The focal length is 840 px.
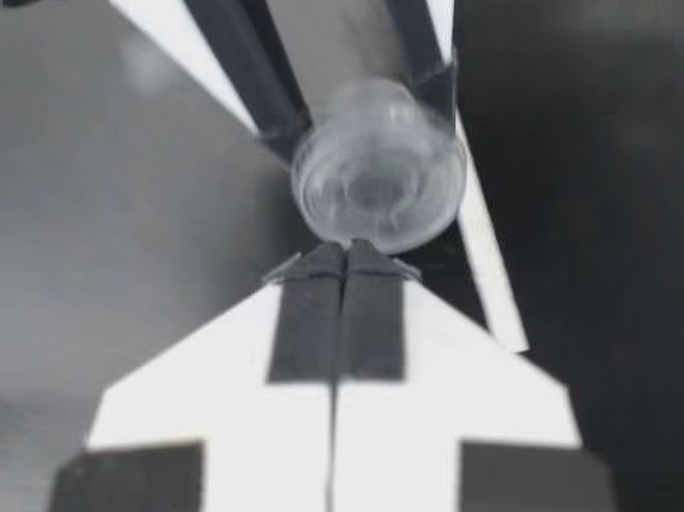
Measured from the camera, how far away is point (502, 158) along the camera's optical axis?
28.2cm

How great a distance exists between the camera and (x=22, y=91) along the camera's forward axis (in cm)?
36.6

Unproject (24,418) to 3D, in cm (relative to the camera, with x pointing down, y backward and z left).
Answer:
(6.2, -31.5, 12.0)

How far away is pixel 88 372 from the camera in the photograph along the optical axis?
1.022 ft

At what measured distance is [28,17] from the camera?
379 millimetres

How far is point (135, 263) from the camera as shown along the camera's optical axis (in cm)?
31.9

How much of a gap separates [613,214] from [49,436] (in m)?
0.215

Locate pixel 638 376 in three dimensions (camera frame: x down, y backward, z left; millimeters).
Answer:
(36, -247, -88)

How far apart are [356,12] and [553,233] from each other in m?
0.117

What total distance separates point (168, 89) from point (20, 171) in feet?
0.243

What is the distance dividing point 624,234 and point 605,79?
0.179ft

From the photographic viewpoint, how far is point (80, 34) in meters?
0.364

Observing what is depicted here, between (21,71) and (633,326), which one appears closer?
(633,326)

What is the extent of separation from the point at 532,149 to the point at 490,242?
3.5 centimetres

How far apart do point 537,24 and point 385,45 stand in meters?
0.055

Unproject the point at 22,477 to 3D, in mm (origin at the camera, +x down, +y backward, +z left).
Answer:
(82, -307, 118)

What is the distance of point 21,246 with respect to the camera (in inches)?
13.38

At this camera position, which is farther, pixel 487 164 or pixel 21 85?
pixel 21 85

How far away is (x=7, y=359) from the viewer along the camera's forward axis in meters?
0.325

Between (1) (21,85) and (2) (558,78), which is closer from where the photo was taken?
(2) (558,78)

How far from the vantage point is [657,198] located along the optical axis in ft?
0.858
